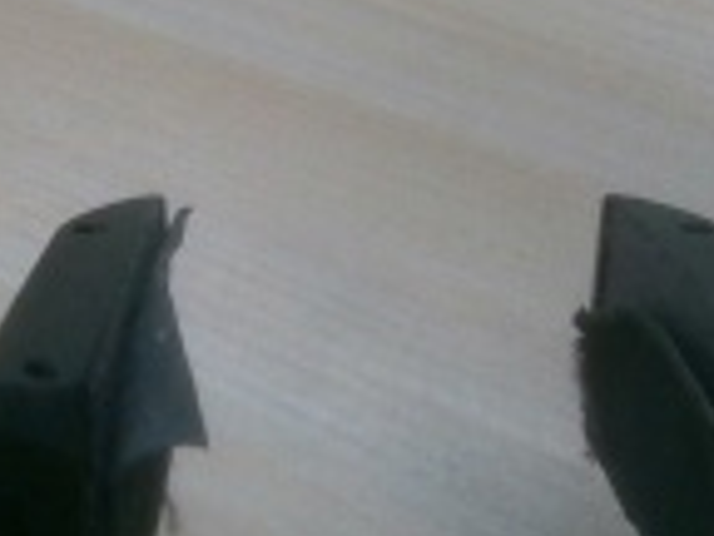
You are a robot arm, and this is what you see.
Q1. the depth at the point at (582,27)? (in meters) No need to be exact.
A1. I'd estimate 0.17 meters.

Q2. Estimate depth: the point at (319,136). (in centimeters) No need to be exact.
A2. I'd estimate 16 centimeters.

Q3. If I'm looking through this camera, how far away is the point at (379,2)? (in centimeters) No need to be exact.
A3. It's roughly 18 centimeters from the lens.

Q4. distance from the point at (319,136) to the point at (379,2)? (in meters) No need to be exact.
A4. Roughly 0.03 meters.

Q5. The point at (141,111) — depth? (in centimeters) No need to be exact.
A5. 17 centimeters from the camera.

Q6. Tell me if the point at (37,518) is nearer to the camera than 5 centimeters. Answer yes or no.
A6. No.

